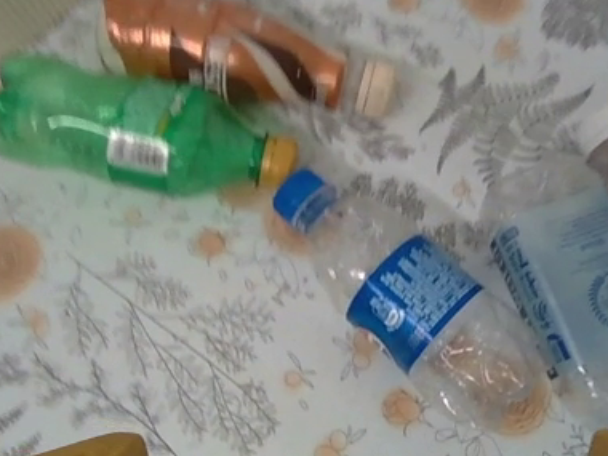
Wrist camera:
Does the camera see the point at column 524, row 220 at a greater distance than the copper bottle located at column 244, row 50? nope
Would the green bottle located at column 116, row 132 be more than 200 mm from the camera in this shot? yep
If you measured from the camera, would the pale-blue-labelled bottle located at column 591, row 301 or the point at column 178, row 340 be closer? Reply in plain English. Between the pale-blue-labelled bottle located at column 591, row 301 and the point at column 178, row 340, the one more in the foreground is the pale-blue-labelled bottle located at column 591, row 301.
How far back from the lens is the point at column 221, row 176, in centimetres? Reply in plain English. From the viewpoint of this photo, the point at column 221, row 176 is 34.6 cm away.
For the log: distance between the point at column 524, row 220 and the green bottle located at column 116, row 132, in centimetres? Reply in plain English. A straight line from the point at column 524, row 220 to the green bottle located at column 116, row 132 would be 20.6 cm long.
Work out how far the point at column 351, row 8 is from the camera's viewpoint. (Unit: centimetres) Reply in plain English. From the viewpoint of this photo, the point at column 351, row 8 is 40.8 cm away.
